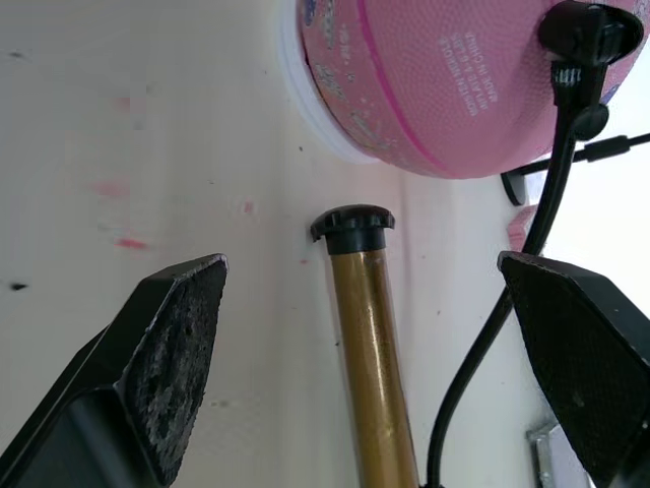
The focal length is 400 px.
object width the black fitting seen at (350, 228)	2.4 centimetres
the black fitting seen at (350, 228) observed depth	20.9 centimetres
the black fitting seen at (350, 228) real-world length	4.6 centimetres
